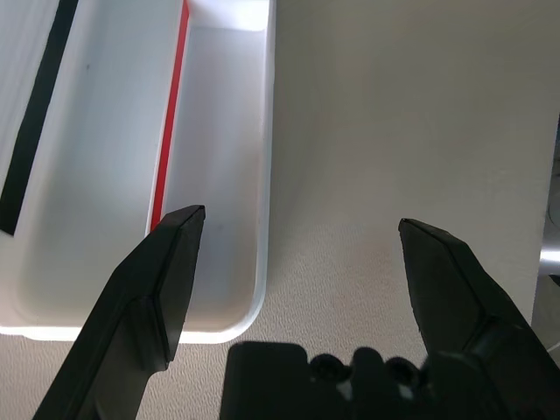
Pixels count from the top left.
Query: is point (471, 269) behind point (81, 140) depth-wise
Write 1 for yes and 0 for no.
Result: 0
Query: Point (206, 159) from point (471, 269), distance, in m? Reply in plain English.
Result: About 0.099m, straight-line.
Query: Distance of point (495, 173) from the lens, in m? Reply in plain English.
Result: Its depth is about 0.152m.
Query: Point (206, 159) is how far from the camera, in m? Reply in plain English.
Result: It's roughly 0.138m from the lens.
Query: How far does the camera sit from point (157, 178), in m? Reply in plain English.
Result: Roughly 0.135m from the viewpoint.
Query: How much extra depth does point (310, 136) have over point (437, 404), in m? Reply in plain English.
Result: 0.093m, approximately.
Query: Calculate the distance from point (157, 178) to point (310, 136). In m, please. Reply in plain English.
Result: Estimated: 0.066m.
